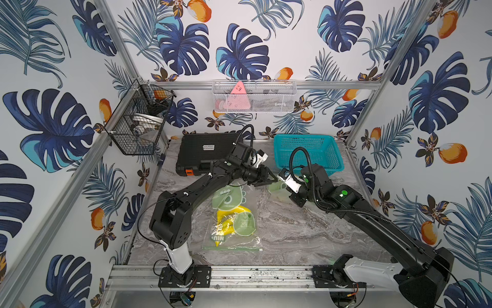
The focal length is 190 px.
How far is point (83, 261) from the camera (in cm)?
63.8
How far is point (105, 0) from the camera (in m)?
0.708
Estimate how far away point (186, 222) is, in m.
0.479
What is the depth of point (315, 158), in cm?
115.5
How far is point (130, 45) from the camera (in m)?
0.823
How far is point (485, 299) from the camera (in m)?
0.526
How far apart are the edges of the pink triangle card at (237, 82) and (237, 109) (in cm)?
12.8
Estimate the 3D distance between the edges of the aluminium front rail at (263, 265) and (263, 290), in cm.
8.4
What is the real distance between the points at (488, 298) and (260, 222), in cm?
71.3
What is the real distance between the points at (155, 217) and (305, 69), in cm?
88.6
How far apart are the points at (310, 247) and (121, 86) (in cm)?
109.5
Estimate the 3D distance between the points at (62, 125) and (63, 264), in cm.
40.9
